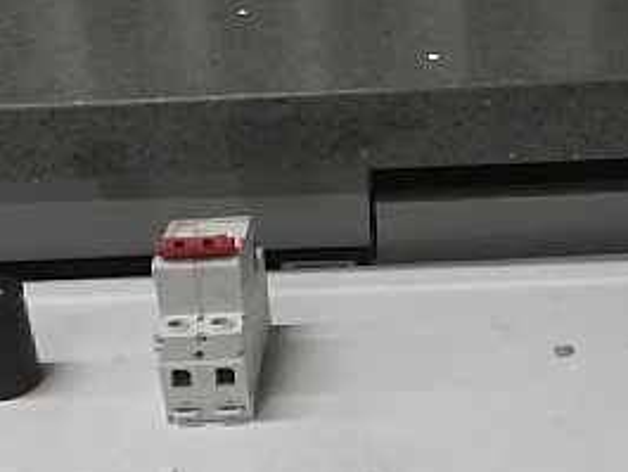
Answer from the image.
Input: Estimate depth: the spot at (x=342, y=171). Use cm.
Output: That's 55.5 centimeters.
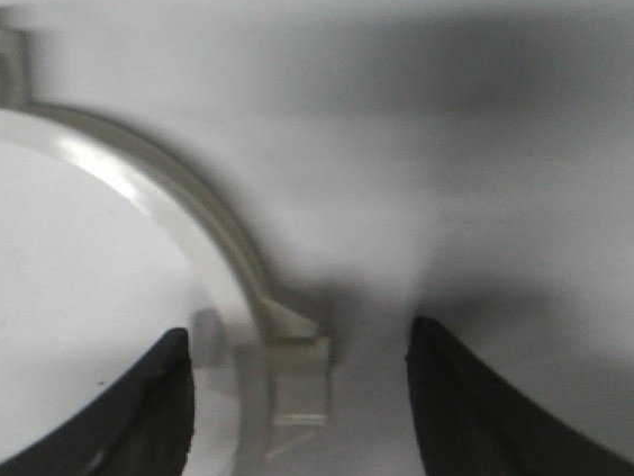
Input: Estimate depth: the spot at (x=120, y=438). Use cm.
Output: That's 7.5 centimeters.
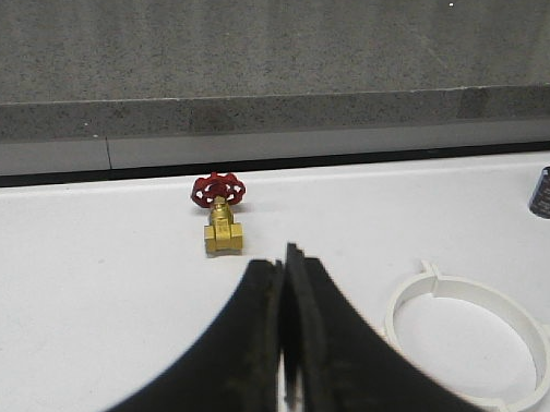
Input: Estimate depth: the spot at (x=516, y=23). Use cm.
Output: That's 68.1 centimeters.
